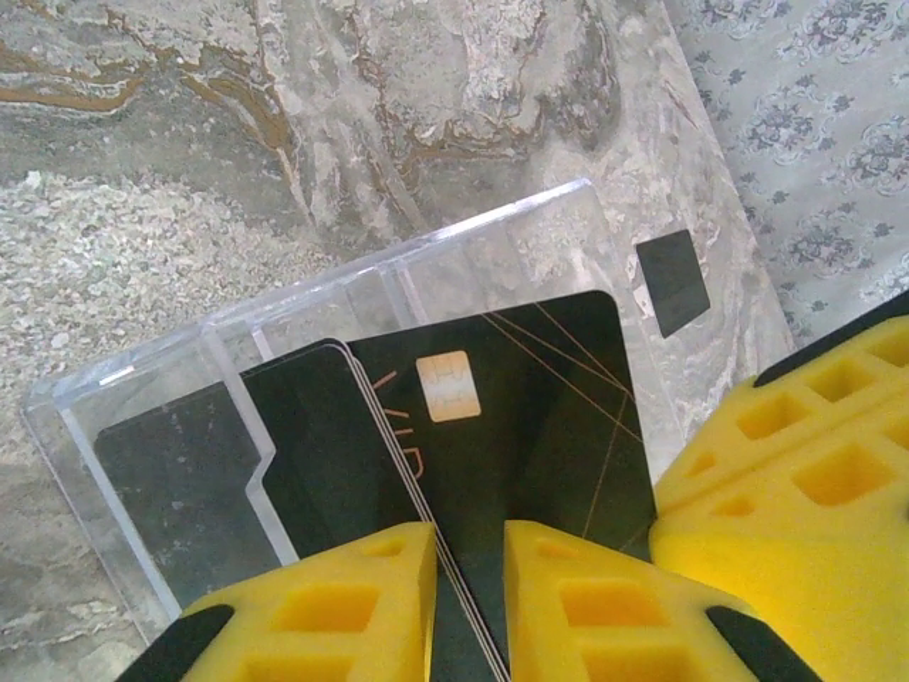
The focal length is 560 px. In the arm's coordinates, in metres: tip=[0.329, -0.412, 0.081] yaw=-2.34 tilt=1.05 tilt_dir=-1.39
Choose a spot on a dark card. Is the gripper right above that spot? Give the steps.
Dark card: at (671, 280)
Where the gripper would land: (469, 551)
Error right in the picture ≈ 0.227 m
Error up in the picture ≈ 0.146 m
Picture right, in the arm's axes = (cos(yaw), sin(yaw)) = (cos(-2.34), sin(-2.34)) = (-0.696, -0.718)
Picture up, in the arm's axes = (-sin(yaw), cos(yaw)) = (0.718, -0.696)
Move = error right × picture right + error up × picture up = 0.227 × (-0.696, -0.718) + 0.146 × (0.718, -0.696) = (-0.053, -0.265) m
Goal = tip + move = (0.329, -0.412) + (-0.053, -0.265) = (0.276, -0.677) m
Length of the move = √((-0.053)² + (-0.265)²) = 0.270 m
Lined up (within 0.02 m)? 0.270 ≥ 0.02, so no
